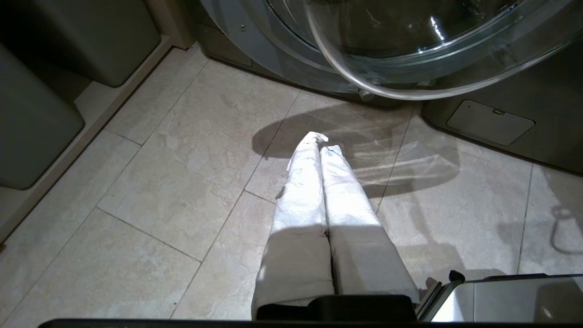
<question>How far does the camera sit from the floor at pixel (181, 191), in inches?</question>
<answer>roughly 31.3 in</answer>
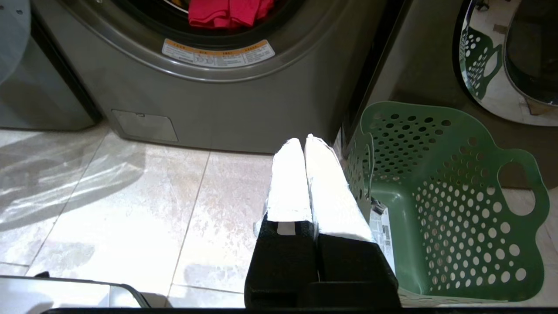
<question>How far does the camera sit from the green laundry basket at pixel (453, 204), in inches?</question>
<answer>roughly 25.5 in</answer>
